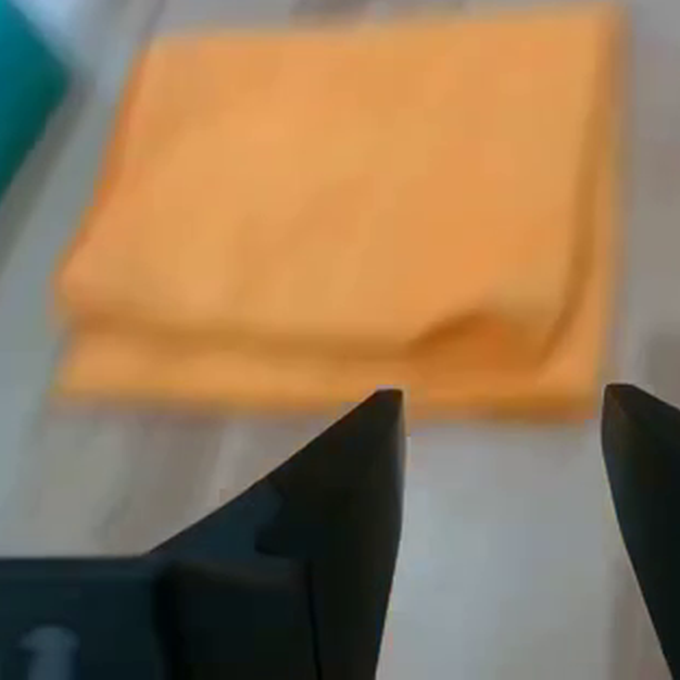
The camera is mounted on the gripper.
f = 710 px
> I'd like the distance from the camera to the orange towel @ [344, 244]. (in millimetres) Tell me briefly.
In camera coordinates, the orange towel @ [344, 244] has a depth of 245 mm.
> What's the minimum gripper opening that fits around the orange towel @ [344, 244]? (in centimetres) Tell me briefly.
To fit around the orange towel @ [344, 244], the fingers should spread 19.3 cm.
